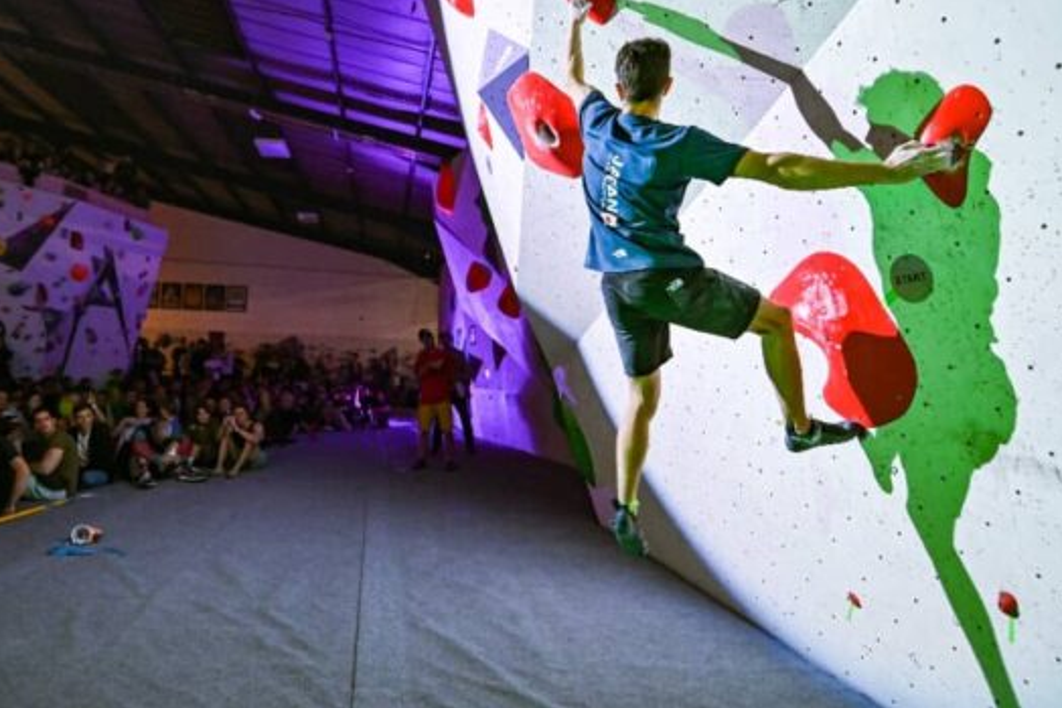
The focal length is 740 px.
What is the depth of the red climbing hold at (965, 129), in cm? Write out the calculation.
Edges: (975, 85), (939, 200)
Physical size: about 28.6 cm
Size in pixels = sqrt((975 - 939)^2 + (200 - 85)^2) = 121 px
Depth = focal length * physical size / size in pixels = 740 * 28.6 / 121 = 174.9 cm
